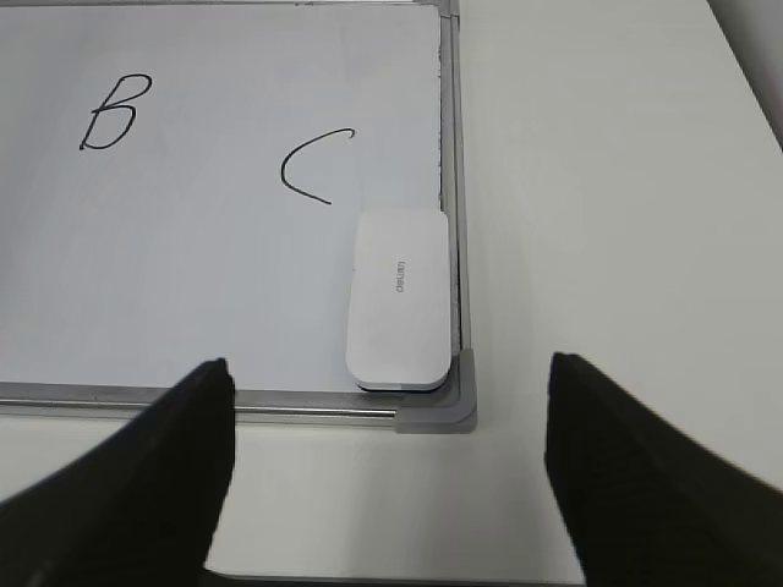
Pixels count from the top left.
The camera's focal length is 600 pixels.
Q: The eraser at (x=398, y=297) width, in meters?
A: ~0.063 m
